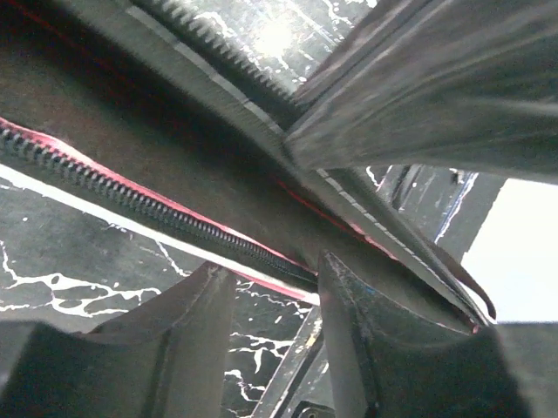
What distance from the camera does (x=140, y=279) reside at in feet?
0.884

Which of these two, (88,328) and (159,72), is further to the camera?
(88,328)

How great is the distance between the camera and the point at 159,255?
0.271 m

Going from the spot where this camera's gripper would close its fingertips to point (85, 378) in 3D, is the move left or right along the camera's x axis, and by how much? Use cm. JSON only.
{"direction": "left", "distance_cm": 2.2}

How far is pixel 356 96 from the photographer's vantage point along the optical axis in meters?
0.068

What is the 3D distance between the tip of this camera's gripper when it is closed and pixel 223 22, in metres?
0.186

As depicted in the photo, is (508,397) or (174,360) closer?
(508,397)

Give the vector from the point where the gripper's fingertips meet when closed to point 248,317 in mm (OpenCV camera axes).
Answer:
(-24, 71, 166)

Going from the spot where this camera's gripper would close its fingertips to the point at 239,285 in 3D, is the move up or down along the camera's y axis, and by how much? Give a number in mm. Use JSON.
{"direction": "down", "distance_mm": 42}

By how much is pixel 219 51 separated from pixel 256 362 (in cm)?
30.7

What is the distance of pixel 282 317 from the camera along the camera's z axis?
0.330 metres

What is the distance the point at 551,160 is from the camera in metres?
0.078

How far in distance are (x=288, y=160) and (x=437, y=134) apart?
0.112 ft

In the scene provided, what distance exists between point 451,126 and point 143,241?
232mm

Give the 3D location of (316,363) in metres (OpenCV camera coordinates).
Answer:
(0.036, 0.149, 0.362)

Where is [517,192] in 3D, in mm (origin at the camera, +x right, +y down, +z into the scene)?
(279, -20, 438)

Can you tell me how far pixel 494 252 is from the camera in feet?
1.453

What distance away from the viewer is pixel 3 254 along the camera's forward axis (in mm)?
229

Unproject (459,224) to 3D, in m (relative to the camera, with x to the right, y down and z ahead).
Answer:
(0.194, 0.016, 0.405)

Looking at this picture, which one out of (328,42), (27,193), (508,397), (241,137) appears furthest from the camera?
(328,42)

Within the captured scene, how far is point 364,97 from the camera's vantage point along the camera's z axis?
0.067 m

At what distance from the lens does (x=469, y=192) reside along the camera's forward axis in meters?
0.401

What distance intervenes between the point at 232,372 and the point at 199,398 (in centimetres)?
25.1

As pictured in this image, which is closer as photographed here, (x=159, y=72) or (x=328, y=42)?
(x=159, y=72)

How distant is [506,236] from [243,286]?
1.092 ft

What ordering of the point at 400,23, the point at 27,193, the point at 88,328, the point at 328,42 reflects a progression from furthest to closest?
the point at 328,42 → the point at 88,328 → the point at 27,193 → the point at 400,23
